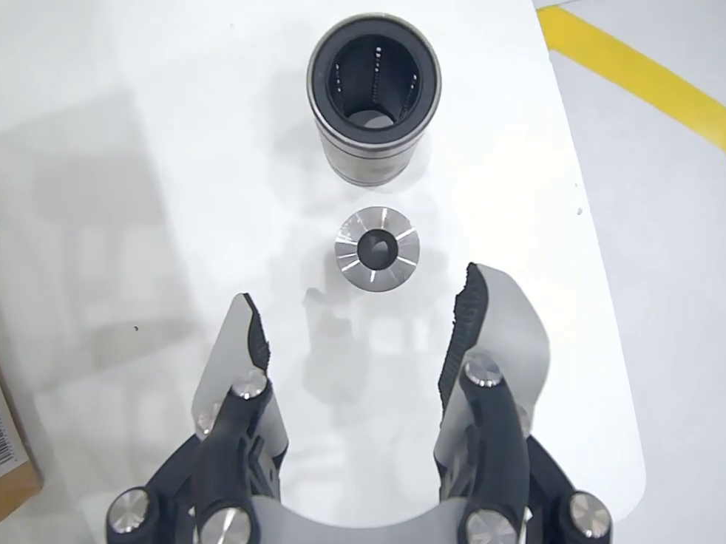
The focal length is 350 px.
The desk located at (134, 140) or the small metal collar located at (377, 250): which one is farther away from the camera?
The desk
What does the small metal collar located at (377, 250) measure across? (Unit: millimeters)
37 mm
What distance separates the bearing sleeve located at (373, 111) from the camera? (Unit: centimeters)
19.7 cm
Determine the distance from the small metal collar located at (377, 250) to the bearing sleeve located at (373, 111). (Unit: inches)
3.7 in
